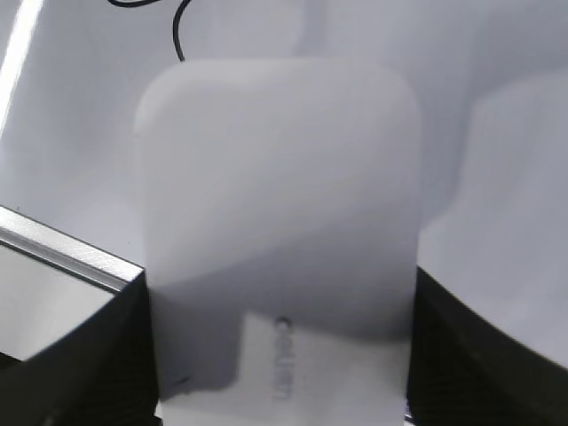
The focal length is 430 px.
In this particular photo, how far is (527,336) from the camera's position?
0.734ft

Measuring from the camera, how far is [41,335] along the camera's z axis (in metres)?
0.239

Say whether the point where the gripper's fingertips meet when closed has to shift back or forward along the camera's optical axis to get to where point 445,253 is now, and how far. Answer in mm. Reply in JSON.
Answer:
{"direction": "forward", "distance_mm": 94}

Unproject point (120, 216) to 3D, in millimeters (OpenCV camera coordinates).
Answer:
(-83, 10, 219)

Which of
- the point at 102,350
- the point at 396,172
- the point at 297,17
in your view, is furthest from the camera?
the point at 297,17

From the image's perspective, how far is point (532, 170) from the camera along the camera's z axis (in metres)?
0.203

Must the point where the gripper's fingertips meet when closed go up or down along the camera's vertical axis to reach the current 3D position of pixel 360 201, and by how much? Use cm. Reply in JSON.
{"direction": "up", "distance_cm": 2.4}

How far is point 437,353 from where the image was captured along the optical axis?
85 mm

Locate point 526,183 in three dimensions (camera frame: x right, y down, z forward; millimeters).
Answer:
(112, -6, 205)

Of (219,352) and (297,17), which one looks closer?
(219,352)

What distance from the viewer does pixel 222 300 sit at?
0.337ft

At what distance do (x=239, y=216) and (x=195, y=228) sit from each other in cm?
1.0

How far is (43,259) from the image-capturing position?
0.746 ft

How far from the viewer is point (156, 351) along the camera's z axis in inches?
3.99

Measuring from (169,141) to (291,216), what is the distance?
32 millimetres

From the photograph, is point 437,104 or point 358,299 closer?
point 358,299

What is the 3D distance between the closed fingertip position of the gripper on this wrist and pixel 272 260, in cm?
2.3

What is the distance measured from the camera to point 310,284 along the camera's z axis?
0.103m

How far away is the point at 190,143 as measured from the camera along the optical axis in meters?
0.095

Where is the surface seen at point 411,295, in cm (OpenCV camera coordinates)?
(2.8, 2.2, 9.8)

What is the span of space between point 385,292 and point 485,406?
0.129ft

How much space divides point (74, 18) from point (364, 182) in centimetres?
16.8

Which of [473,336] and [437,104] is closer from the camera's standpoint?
[473,336]

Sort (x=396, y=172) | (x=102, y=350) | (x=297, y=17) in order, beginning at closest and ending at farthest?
(x=102, y=350), (x=396, y=172), (x=297, y=17)

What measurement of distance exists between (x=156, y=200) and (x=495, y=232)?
17.4 centimetres

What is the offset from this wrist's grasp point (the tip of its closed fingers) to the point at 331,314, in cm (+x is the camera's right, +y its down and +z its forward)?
(1.2, 0.3, -1.7)

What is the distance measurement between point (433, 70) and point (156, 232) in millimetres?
149
